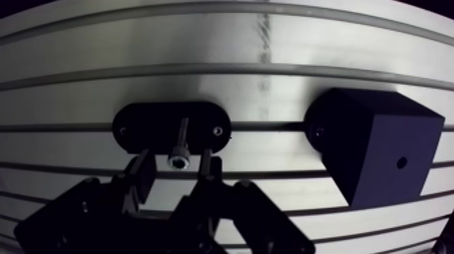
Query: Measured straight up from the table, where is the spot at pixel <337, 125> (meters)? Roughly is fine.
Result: 0.03
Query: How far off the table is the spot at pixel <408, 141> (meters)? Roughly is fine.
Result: 0.07
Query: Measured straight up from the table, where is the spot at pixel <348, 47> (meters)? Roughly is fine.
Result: 0.00
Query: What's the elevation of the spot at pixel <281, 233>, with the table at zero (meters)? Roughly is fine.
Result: 0.13
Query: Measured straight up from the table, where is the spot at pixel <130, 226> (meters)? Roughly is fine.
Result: 0.14
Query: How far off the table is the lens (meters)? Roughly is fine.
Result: 0.21
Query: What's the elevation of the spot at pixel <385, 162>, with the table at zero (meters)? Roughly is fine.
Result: 0.07
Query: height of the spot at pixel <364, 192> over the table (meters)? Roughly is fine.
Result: 0.07
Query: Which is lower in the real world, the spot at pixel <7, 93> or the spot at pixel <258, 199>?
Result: spot at pixel <7, 93>
